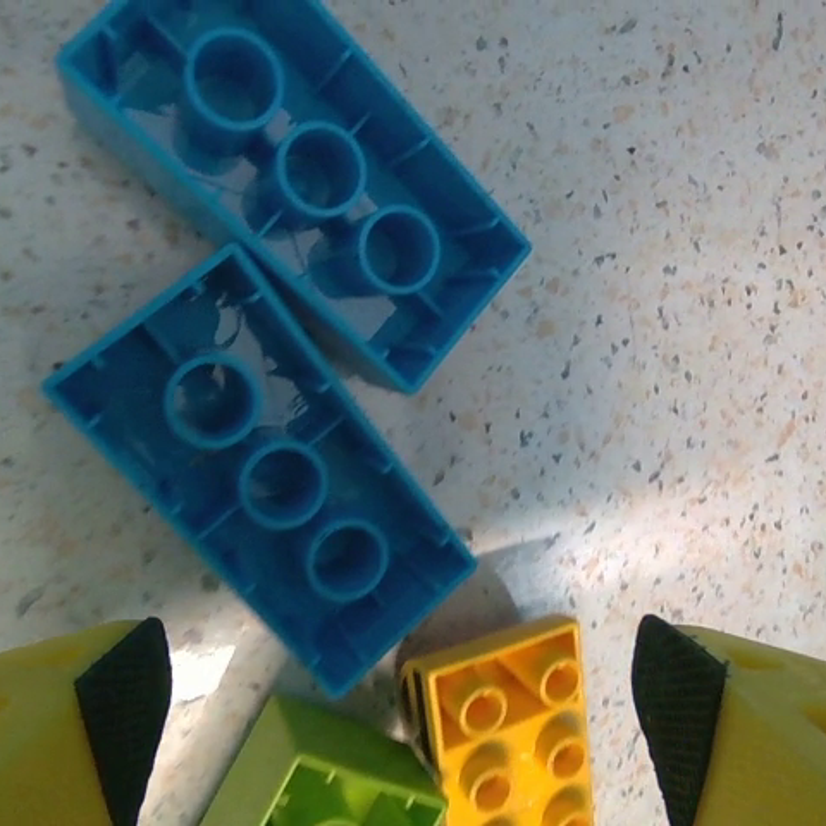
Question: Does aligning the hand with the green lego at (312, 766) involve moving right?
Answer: No.

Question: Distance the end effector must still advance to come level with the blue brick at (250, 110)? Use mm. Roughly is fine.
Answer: 37 millimetres.

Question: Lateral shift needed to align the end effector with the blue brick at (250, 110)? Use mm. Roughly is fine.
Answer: 23 millimetres to the left.

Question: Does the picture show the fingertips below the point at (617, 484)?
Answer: Yes.

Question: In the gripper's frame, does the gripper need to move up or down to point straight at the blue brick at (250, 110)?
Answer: Up.

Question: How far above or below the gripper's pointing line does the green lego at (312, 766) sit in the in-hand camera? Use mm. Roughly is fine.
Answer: 24 millimetres down.

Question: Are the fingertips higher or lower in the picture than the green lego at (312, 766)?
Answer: Higher.

